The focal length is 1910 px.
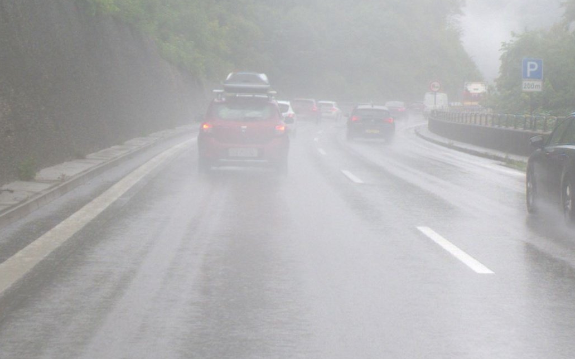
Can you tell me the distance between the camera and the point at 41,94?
107 ft

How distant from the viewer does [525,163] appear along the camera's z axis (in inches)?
1949

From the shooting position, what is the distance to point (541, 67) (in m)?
54.1

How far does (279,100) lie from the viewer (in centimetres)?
3522

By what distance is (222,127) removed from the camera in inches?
1373

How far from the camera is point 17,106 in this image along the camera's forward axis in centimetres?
2893

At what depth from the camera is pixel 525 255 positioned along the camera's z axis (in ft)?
178

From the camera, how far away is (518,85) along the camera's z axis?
5431 centimetres

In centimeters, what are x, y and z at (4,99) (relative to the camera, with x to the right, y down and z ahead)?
(-412, -116, 2777)

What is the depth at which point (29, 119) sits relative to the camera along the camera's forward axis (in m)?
30.1
